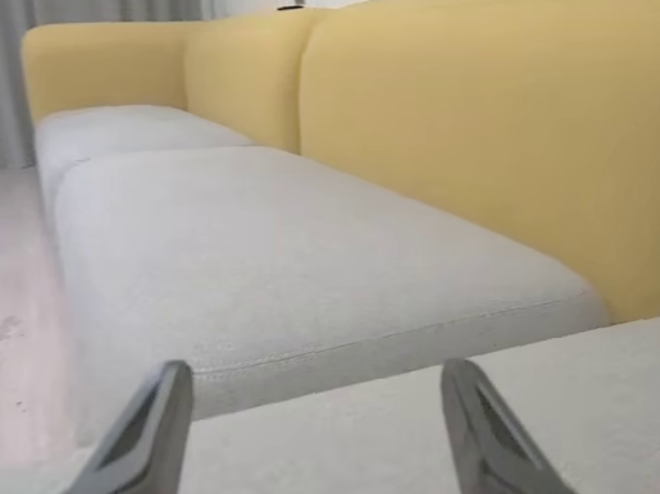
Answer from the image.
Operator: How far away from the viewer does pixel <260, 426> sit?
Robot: ~374 mm
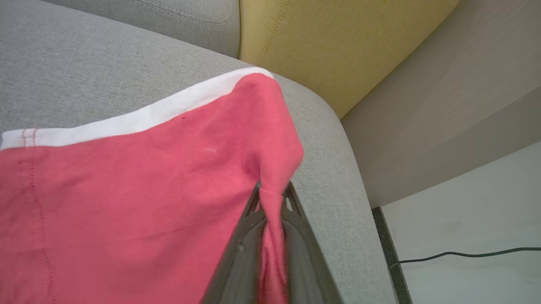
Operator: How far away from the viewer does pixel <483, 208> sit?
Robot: ~485 mm
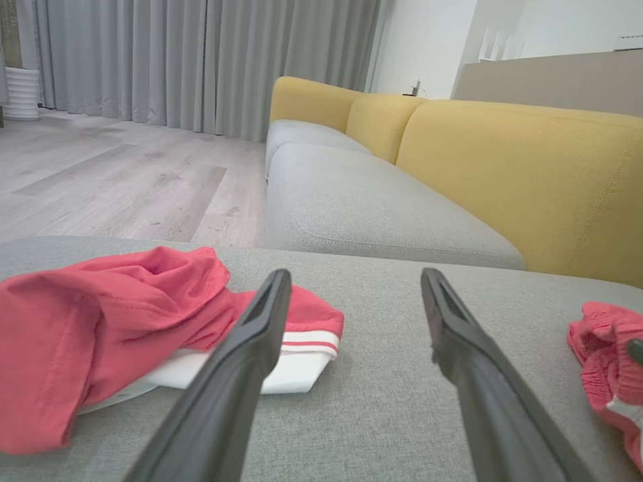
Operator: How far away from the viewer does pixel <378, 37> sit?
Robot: ~3206 mm
